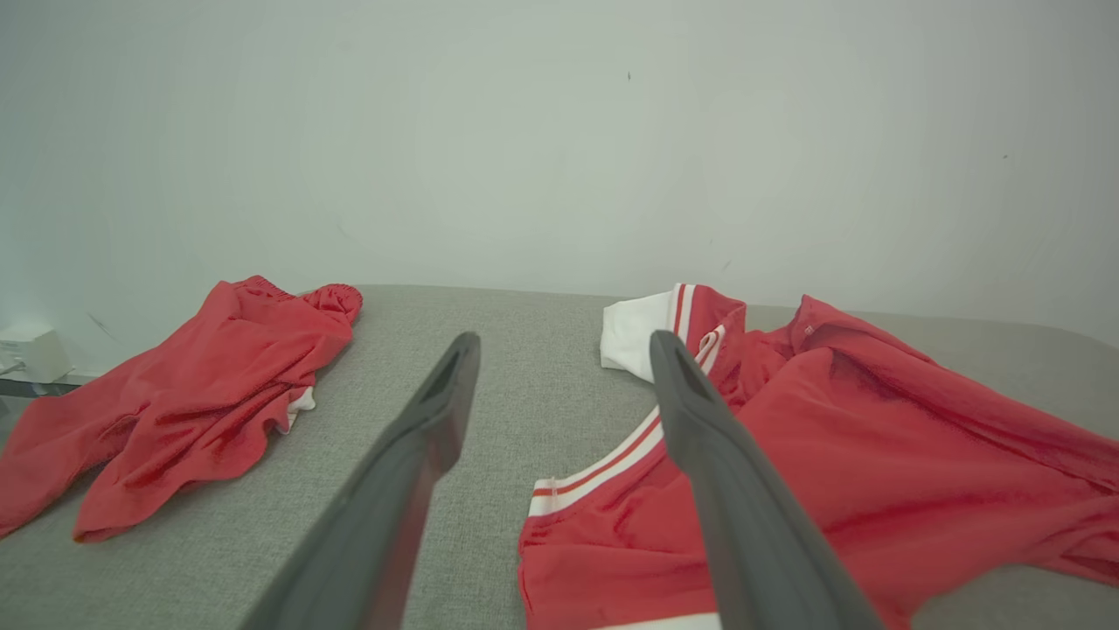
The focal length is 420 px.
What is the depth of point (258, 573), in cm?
18.8
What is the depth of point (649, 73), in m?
0.529
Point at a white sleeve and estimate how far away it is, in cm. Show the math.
Position in the image: (635, 318)
Opposite edges: (632, 373), (639, 298)
Apparent span = √((639 - 632)² + (373 - 298)²) = 75 px
Real span ≈ 5.7 cm
Distance from the camera = focal length × real span / apparent span = 420 × 5.7 / 75 = 31.9 cm
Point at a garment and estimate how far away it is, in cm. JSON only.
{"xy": [172, 418], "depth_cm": 22.7}
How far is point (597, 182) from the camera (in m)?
0.584
